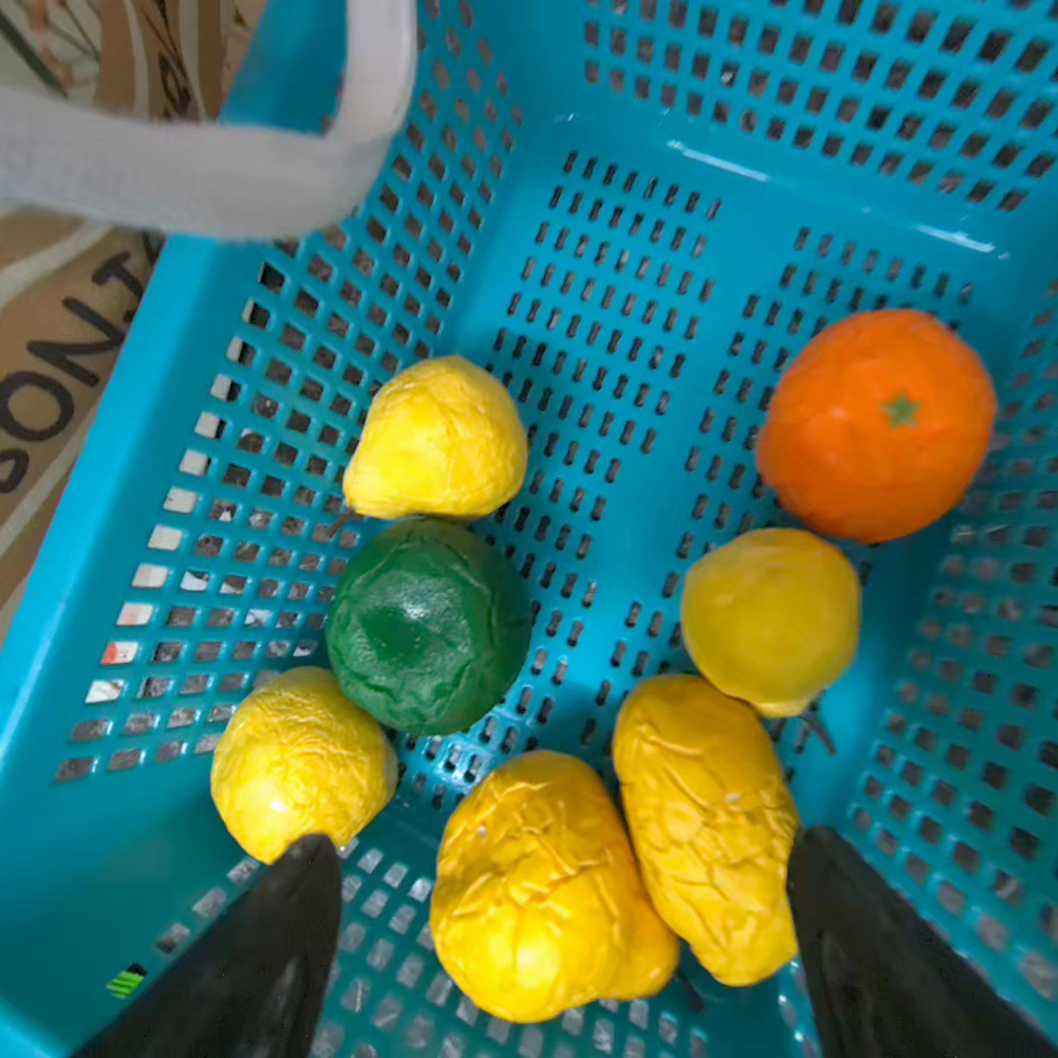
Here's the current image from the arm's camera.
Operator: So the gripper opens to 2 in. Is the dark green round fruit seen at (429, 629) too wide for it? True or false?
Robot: True
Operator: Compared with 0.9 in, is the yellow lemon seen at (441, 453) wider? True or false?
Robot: True
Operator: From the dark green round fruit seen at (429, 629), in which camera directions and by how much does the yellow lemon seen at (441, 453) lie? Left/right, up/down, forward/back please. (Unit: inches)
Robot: right by 0.1 / up by 2.0 / forward by 0.4
